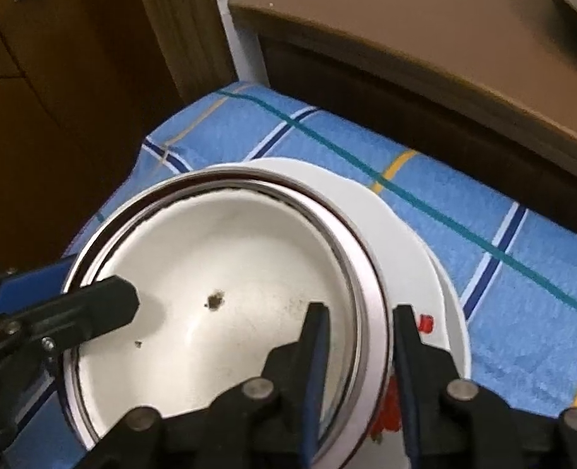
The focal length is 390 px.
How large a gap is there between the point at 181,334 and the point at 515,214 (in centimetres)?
18.9

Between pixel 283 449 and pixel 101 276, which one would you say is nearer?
pixel 283 449

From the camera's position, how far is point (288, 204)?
12.7 cm

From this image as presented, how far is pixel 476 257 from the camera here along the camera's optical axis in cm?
18.9

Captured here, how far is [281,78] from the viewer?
1.110 feet

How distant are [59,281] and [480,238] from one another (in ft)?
0.69

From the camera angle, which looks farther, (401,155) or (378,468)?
(401,155)

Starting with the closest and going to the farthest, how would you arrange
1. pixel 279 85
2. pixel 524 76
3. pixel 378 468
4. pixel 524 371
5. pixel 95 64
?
1. pixel 378 468
2. pixel 524 371
3. pixel 524 76
4. pixel 279 85
5. pixel 95 64

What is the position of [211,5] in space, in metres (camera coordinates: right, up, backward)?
(-0.073, 0.191, -0.284)

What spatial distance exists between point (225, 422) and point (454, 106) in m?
0.23

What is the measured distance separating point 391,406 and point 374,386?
49 mm

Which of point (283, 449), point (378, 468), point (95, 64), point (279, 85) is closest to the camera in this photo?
point (283, 449)

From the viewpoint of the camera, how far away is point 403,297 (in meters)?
0.16

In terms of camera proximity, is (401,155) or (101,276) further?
(401,155)

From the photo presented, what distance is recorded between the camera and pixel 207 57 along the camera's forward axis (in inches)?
12.48

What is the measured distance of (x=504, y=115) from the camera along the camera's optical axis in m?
0.20

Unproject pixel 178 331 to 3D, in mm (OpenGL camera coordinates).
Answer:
(-47, -41, -156)

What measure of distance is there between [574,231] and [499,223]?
0.08 metres

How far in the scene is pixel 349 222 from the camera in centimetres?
11.9

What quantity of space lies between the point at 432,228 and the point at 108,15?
0.36 m

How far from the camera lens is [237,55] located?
0.35 metres

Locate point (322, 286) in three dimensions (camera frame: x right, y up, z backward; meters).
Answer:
(0.011, -0.018, -0.130)

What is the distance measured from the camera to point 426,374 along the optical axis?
0.270ft
